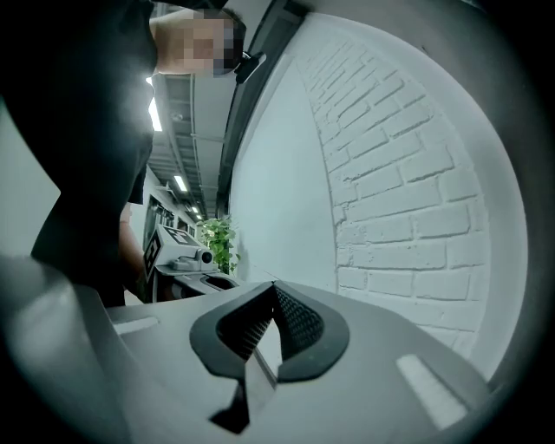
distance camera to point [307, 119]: 0.51 m
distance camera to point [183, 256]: 0.18 m
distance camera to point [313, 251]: 0.47 m
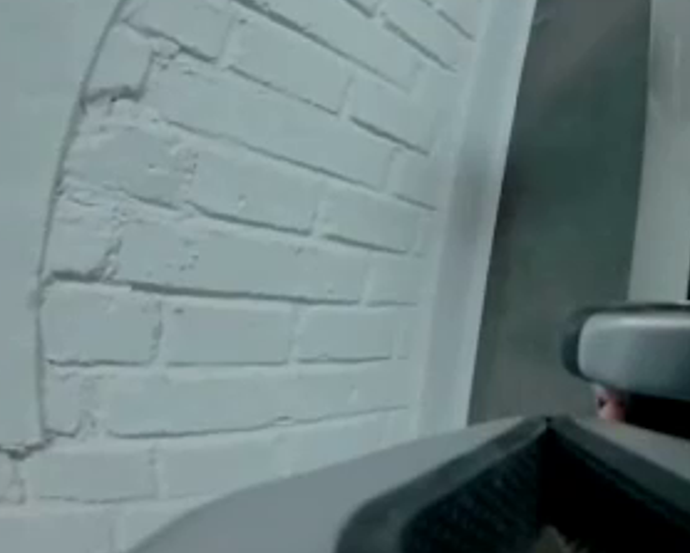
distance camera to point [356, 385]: 0.42 m
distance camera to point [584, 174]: 0.35 m
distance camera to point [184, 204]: 0.32 m
